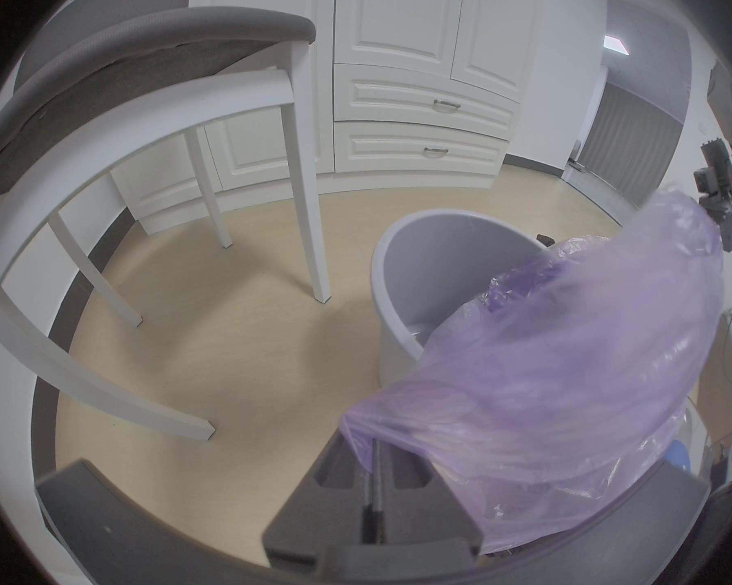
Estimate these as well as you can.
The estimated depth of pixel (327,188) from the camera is 75.4 cm.
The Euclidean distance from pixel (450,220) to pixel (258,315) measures 38.8 cm.
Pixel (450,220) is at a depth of 23.6 cm.
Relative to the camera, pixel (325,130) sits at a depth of 57.8 cm.
